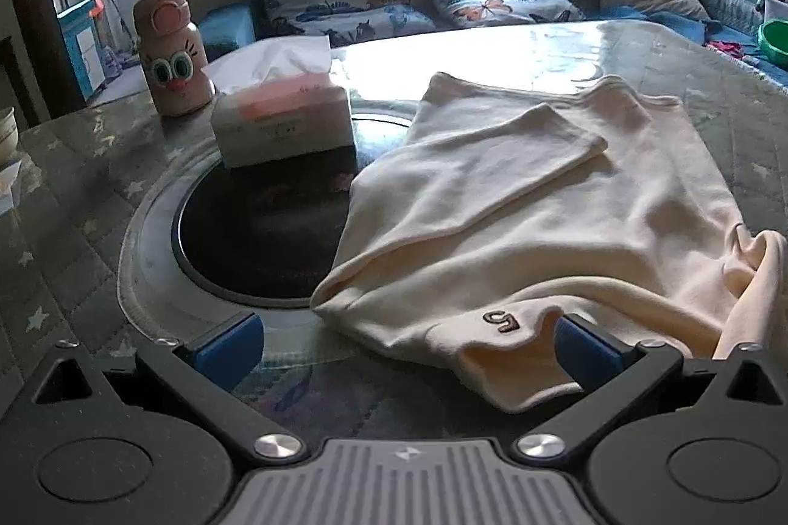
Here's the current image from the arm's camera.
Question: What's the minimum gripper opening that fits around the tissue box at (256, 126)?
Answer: 6.0 cm.

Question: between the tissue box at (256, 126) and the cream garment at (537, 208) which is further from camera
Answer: The tissue box.

